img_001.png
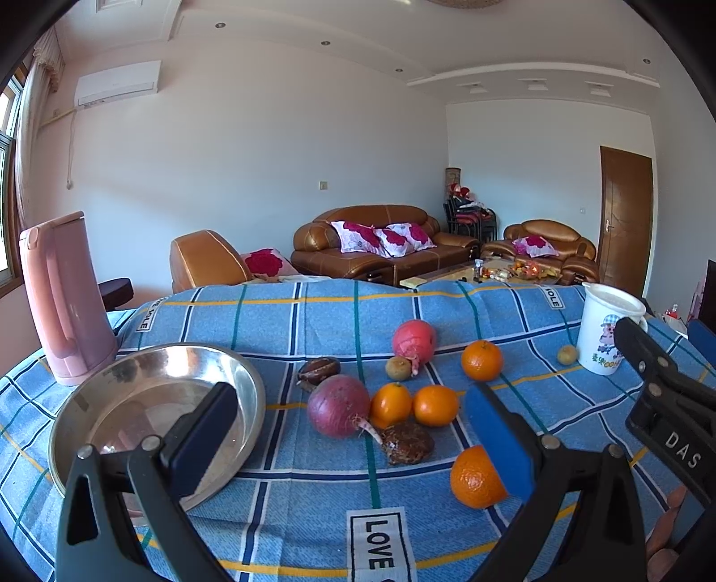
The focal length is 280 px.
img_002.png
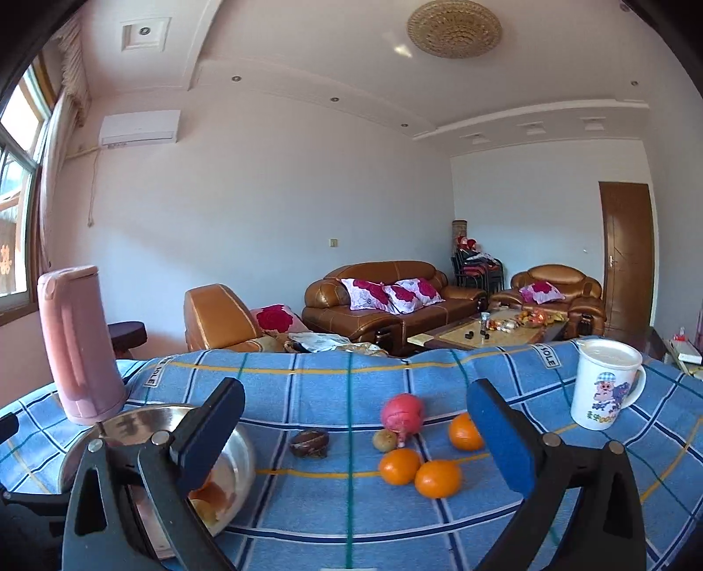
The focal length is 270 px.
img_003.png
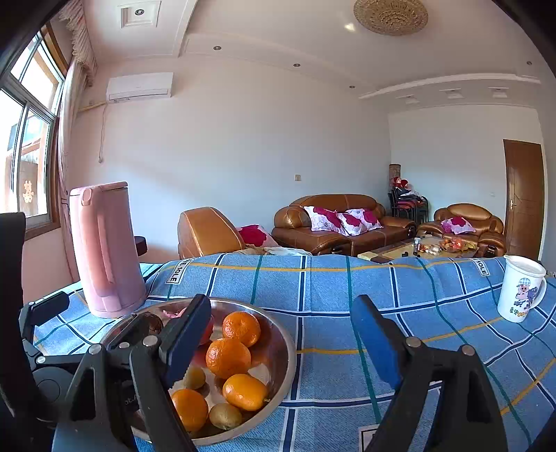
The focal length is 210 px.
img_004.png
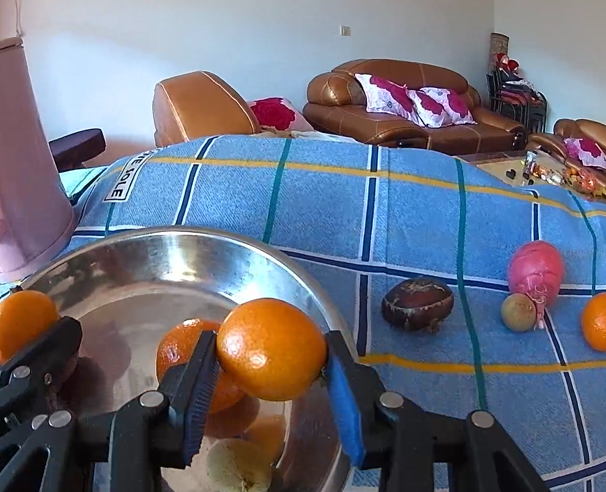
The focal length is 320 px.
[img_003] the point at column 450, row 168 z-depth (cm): 288.3
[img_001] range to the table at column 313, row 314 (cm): 34.3
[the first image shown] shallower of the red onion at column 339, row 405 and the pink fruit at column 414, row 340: red onion
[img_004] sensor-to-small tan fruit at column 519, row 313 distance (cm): 17.6
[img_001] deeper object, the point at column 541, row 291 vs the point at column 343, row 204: point at column 343, row 204
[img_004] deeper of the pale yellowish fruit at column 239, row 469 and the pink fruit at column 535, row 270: pink fruit
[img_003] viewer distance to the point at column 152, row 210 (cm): 203.5
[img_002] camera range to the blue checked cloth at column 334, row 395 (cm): 33.2
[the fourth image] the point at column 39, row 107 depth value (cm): 146.0
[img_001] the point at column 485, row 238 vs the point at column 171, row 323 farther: point at column 485, row 238
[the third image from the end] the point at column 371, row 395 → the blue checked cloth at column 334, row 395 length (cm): 4.7
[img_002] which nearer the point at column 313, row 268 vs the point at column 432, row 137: point at column 313, row 268
